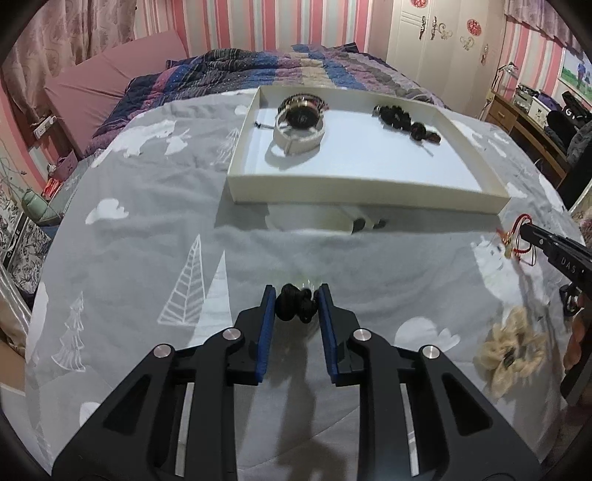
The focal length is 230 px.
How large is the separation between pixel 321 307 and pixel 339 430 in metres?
0.091

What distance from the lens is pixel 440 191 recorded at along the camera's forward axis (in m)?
0.188

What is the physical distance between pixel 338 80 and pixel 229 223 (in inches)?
49.84

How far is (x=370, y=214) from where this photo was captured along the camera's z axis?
8.02 inches

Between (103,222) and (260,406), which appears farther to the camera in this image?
(103,222)

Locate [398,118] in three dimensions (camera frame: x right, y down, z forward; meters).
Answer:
(0.178, -0.205, 0.332)

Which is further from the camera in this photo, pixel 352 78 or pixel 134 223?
pixel 352 78

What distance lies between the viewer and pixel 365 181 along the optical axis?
0.603 ft

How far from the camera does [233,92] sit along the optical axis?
0.381m

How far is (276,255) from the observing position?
17.7cm

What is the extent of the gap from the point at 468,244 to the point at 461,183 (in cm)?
10.7

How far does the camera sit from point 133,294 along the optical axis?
149mm

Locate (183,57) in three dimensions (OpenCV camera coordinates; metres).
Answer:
(-1.325, -2.099, 1.836)

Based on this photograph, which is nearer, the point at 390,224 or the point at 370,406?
the point at 370,406

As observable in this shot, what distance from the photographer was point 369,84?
102.1 centimetres

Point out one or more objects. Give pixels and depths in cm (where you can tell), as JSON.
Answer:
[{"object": "beige-strapped watch", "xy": [300, 125], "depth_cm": 27.4}, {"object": "shallow white tray", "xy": [362, 190], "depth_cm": 19.3}, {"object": "black hair tie", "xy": [293, 306]}, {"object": "bracelet", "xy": [514, 237]}, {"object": "striped quilt", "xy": [296, 70], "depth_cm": 117.6}]

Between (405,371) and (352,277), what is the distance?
0.108 meters

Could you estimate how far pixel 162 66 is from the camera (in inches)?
58.43
